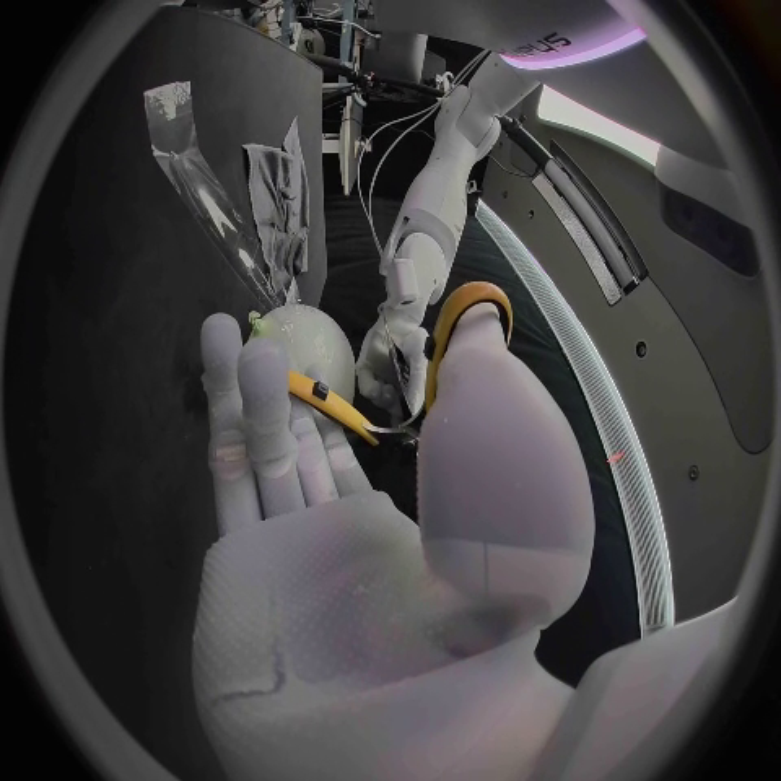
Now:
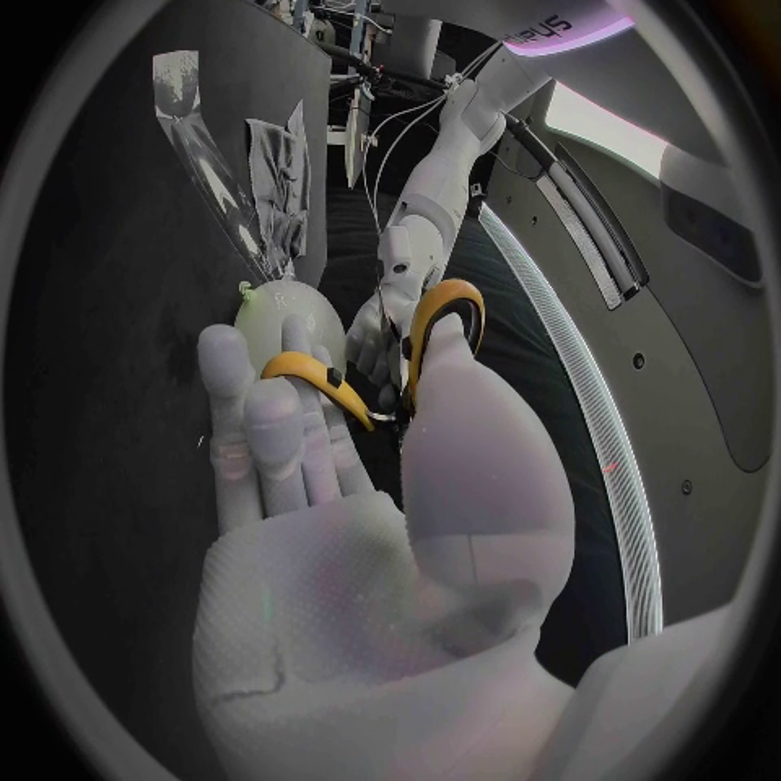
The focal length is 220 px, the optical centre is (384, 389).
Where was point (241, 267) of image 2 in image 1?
[247, 295]
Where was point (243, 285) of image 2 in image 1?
[252, 316]
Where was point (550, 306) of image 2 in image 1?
[551, 299]
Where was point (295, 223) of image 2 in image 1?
[296, 242]
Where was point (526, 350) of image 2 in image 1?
[529, 346]
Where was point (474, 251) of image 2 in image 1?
[473, 249]
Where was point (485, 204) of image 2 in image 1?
[481, 200]
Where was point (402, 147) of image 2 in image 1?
[397, 151]
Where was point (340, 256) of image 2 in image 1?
[339, 264]
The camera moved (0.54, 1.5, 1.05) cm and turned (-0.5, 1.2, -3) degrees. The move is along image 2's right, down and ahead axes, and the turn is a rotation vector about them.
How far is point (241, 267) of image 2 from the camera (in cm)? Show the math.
Same point in image 1: (247, 295)
Lens distortion: too large to triangulate
Depth: about 25.5 cm
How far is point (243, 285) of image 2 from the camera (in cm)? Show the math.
Same point in image 1: (252, 316)
Lens distortion: too large to triangulate
Depth: about 19.8 cm
